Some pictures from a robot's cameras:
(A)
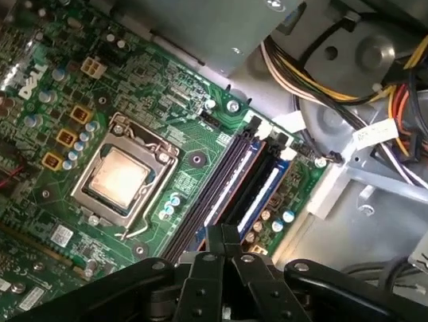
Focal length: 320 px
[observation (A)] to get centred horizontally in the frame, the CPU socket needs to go right.
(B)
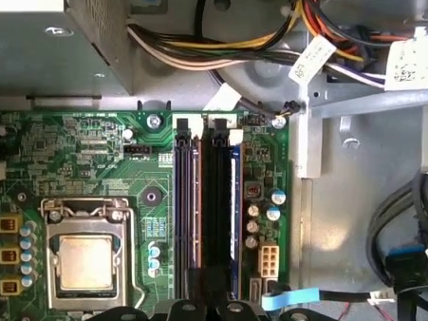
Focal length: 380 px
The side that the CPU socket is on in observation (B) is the left.
